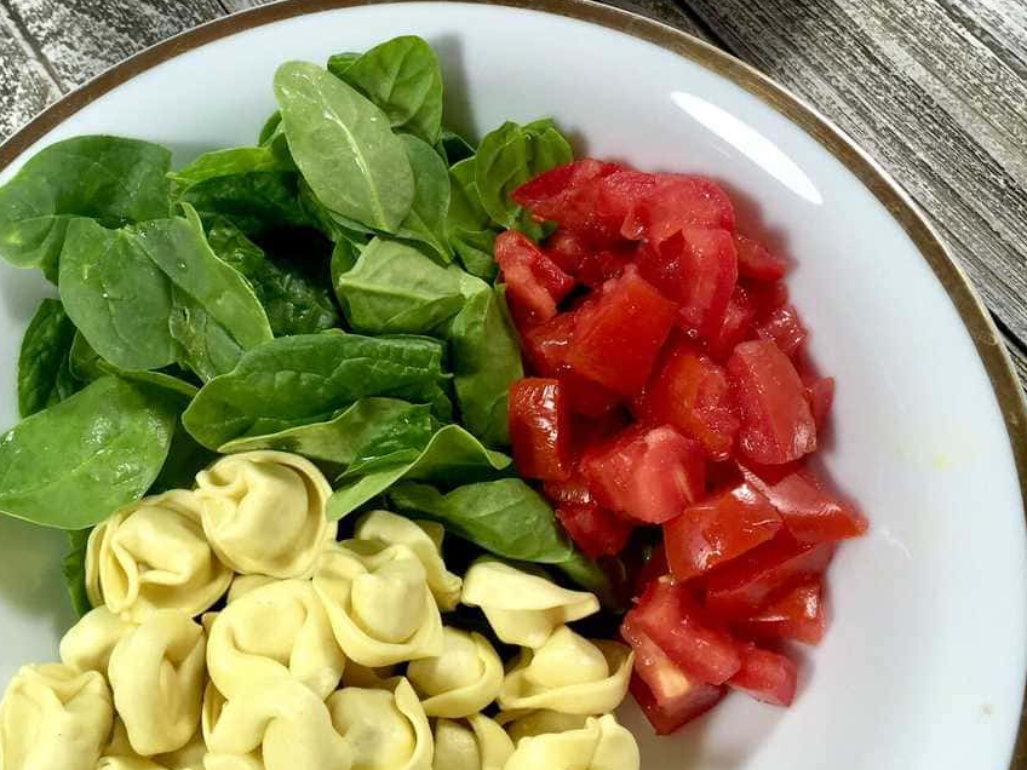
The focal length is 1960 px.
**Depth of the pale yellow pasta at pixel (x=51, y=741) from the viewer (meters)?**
0.335 metres

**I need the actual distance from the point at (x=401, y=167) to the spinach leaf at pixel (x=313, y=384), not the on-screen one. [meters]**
0.045 metres

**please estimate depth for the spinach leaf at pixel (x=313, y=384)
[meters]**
0.356 metres

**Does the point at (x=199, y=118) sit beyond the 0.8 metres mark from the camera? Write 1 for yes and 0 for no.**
0

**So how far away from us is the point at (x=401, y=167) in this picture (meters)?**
0.370 metres

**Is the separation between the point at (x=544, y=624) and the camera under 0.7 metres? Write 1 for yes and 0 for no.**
1

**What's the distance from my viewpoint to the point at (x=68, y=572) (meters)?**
0.367 metres

